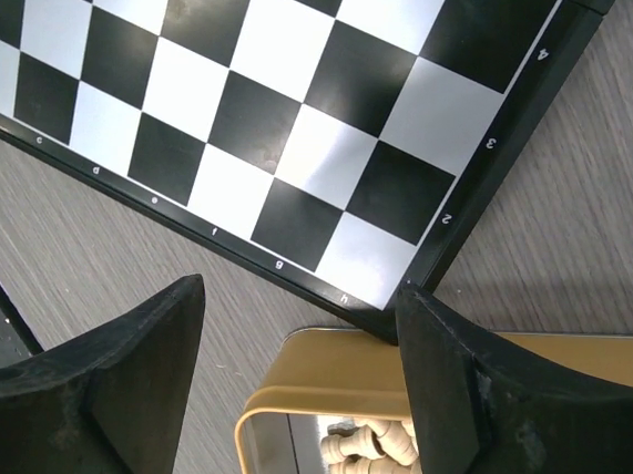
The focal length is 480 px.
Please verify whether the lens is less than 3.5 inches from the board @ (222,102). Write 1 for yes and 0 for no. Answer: 0
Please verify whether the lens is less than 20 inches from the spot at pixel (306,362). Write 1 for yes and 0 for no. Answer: 1
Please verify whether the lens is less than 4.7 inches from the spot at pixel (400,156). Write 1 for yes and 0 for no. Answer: 0
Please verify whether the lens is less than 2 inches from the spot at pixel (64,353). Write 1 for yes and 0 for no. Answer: 0
